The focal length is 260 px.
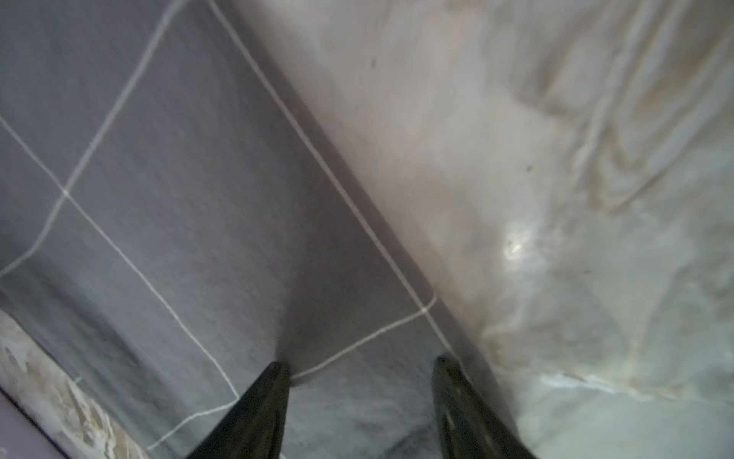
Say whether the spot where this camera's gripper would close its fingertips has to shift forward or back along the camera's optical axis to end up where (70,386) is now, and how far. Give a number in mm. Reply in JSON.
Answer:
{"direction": "forward", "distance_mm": 76}

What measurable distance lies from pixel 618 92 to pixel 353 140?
0.07 metres

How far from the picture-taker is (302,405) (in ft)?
0.41

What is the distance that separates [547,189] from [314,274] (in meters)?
0.08

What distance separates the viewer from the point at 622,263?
74 millimetres

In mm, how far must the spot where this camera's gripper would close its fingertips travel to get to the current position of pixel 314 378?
33

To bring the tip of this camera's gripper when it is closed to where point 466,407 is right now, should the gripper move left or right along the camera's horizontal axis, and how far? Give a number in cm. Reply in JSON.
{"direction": "right", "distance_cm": 2.8}

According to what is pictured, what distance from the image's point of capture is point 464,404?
72 millimetres

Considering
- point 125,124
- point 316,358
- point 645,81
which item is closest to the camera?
point 645,81

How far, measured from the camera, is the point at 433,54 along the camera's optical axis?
2.66 inches

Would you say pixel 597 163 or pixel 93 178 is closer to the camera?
pixel 597 163

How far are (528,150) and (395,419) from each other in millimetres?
111

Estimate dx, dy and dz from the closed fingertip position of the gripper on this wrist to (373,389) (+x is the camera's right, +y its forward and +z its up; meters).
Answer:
(0.004, 0.015, -0.014)

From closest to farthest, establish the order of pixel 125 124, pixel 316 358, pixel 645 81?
pixel 645 81 → pixel 125 124 → pixel 316 358

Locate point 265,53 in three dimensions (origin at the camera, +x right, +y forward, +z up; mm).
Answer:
(-28, 75, 48)

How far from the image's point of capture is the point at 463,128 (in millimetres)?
72

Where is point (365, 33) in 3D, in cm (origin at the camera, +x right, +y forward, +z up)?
(0.1, 7.0, 4.9)

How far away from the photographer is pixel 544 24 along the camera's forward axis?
0.06 m

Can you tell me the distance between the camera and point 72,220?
101mm

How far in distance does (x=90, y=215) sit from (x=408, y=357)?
5.20 inches

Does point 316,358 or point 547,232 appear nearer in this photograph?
point 547,232

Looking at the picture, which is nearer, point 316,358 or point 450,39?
point 450,39

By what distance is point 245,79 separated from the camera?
77mm

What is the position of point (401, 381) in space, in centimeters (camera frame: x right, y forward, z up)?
(1.6, 10.6, -5.9)

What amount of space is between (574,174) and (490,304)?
0.143 feet

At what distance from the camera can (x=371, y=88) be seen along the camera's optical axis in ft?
0.24

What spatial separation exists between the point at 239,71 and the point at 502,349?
0.12 m
